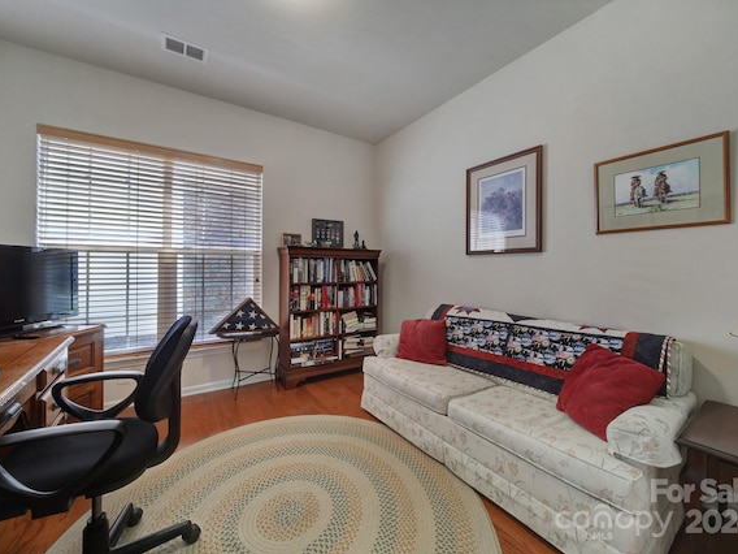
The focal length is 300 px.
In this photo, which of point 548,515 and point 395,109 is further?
point 395,109

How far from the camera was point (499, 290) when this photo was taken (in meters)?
2.55

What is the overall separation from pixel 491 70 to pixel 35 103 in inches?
141

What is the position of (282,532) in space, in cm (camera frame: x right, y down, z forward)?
(-40, 117, 139)

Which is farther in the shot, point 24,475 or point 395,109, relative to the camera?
point 395,109

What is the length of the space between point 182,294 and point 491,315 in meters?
2.76

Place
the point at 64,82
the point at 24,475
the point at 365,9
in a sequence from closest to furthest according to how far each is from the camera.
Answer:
the point at 24,475 < the point at 365,9 < the point at 64,82

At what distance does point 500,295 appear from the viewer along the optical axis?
254cm

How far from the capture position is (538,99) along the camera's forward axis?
227 centimetres

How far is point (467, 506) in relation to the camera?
1.55 metres

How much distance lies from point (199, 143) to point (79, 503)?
2770mm

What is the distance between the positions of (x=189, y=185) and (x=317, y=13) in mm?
1837

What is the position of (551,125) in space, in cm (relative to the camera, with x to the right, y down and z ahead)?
(132, -110, 220)

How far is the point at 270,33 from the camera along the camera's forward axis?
2.10 meters

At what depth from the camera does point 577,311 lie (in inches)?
81.8

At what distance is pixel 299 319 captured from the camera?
3.17 meters

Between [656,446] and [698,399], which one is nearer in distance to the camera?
[656,446]

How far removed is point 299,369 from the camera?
3058 millimetres

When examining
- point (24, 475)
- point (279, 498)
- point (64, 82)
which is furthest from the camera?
point (64, 82)

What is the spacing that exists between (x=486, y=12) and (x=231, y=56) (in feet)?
6.09

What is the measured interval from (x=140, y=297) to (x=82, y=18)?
2.00 m

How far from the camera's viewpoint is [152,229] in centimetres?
271

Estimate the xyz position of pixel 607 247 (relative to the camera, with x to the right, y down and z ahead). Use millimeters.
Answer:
(1517, -186, 1933)
